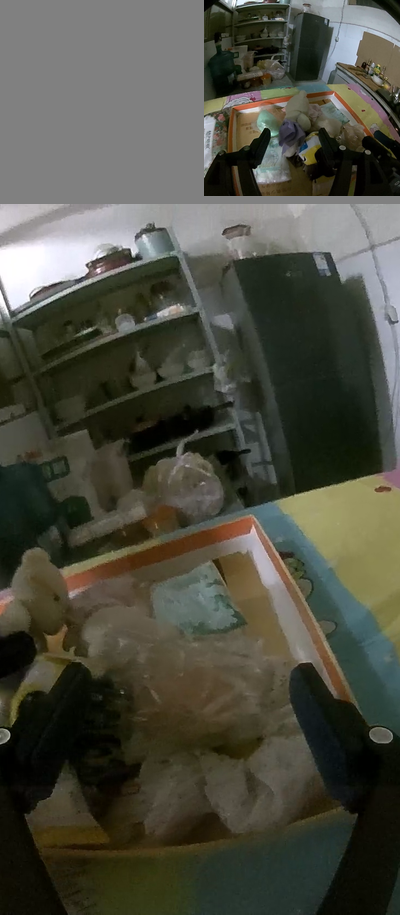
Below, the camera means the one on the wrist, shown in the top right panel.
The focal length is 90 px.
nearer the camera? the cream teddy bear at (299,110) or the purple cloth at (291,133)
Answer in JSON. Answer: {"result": "purple cloth"}
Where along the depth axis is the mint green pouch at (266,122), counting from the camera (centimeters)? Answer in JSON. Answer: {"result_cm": 15}
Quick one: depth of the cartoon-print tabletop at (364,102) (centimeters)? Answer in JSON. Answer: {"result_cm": 32}
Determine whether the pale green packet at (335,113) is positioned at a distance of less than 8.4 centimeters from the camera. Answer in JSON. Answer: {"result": false}
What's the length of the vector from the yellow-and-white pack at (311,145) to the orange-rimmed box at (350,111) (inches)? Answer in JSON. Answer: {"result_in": 7}
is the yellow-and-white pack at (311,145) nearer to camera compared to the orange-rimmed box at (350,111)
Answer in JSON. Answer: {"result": true}
